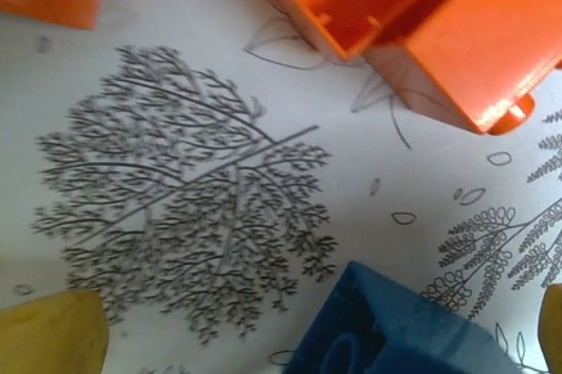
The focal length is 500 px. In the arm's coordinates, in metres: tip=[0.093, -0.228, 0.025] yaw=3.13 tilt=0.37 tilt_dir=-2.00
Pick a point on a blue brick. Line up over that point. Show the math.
Blue brick: pixel (412, 373)
Where the gripper would land: (322, 309)
Gap right in the picture ≈ 0.010 m
Gap up in the picture ≈ -0.001 m
Picture right, in the arm's axes = (cos(yaw), sin(yaw)) = (cos(3.13), sin(3.13)) = (-1.000, 0.012)
Picture up, in the arm's axes = (-sin(yaw), cos(yaw)) = (-0.012, -1.000)
Move = gap right * picture right + gap up * picture up = 0.010 * (-1.000, 0.012) + (-0.001) * (-0.012, -1.000) = (-0.010, 0.001) m
New position = tip + move = (0.093, -0.228) + (-0.010, 0.001) = (0.083, -0.227) m
Distance to move = sqrt((-0.010)^2 + 0.001^2) = 0.010 m
Lined up before moving (within 0.02 m)? 0.010 < 0.02, so yes
